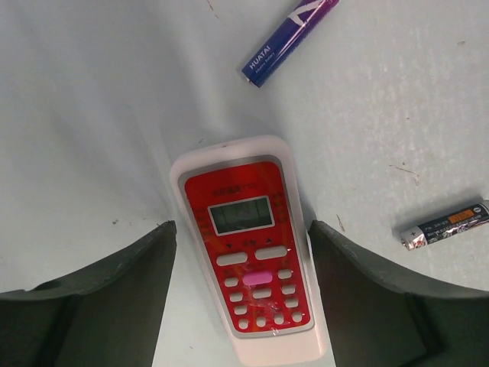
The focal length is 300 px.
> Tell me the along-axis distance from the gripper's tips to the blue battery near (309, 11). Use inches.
1.4
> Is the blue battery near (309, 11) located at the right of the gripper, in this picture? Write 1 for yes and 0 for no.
1
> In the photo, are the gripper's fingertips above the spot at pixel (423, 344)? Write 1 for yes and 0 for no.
1
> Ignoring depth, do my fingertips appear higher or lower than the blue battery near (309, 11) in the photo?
lower
